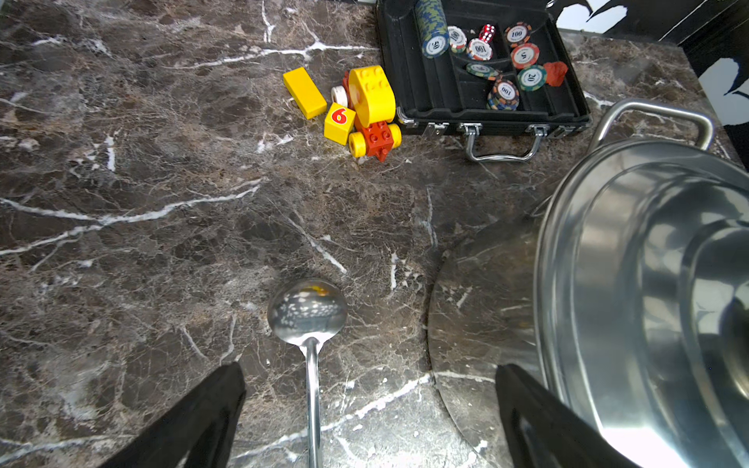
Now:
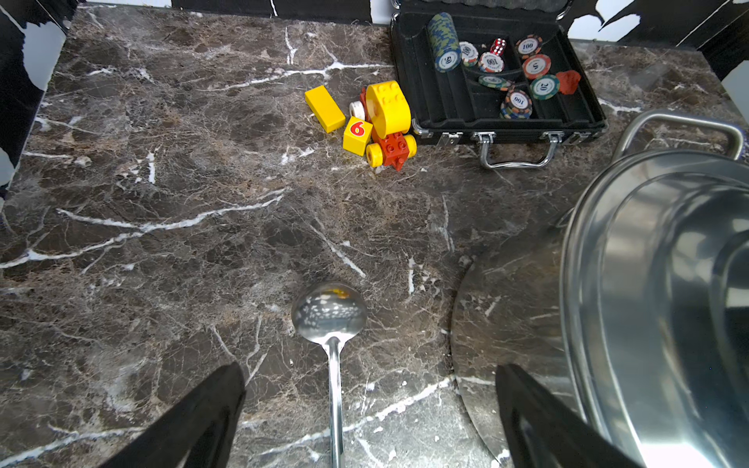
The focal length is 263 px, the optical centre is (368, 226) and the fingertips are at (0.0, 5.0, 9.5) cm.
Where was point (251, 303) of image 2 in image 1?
[224, 301]
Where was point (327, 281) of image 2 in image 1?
[306, 277]
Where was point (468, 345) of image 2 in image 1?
[441, 339]
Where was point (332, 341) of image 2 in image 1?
[310, 342]
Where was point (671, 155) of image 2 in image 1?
[646, 145]
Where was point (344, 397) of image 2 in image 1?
[323, 397]
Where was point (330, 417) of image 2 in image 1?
[308, 417]
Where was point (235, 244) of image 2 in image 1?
[206, 239]
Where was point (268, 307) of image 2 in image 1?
[243, 305]
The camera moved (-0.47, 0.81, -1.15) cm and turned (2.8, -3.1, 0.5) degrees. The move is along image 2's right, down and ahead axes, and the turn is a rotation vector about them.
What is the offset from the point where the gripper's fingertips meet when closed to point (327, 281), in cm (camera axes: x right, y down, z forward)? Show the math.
In image 1: (306, 277)
Lens distortion: small
Corrected for the turn = (306, 277) rotated by (-2.8, 3.1, -0.5) degrees = (321, 290)
Parallax in y = 290 - 281 = 9 px, too small to triangulate
Depth: about 27.9 cm
Right of the camera: about -4.3 cm
Down from the camera: about 5.4 cm
From the fingertips = (right, down, depth) - fingertips = (-4.3, 5.4, 27.9) - (0.0, 5.0, 9.5) = (-4.3, 0.4, 18.4) cm
Between the fingers? no
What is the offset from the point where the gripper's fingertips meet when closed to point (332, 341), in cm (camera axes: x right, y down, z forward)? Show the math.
In image 1: (310, 342)
Lens distortion: small
Corrected for the turn = (310, 342) rotated by (-2.8, 3.1, -0.5) degrees = (325, 357)
Parallax in y = 357 - 341 = 16 px
Pixels from centre = 357 - 226 = 131 px
Depth = (focal length * move down - pixels from centre * move ahead) / parallax = (263 * 0.81 - 131 * (-1.15)) / 16 = (213.03 - (-150.65)) / 16 = 363.68 / 16 = 22.7 cm
Right of the camera: about -3.1 cm
Down from the camera: about 9.3 cm
From the fingertips = (right, down, depth) - fingertips = (-3.1, 9.3, 22.7) - (0.0, 5.0, 9.5) = (-3.1, 4.3, 13.2) cm
Between the fingers? no
